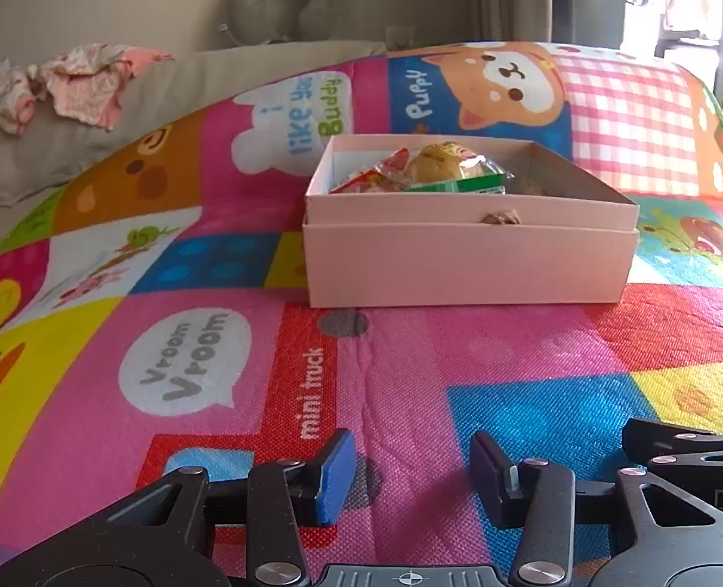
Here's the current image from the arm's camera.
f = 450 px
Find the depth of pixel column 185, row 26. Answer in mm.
1033 mm, roughly.
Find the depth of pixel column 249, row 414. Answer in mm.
184 mm, roughly.
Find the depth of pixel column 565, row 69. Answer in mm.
439 mm, roughly.
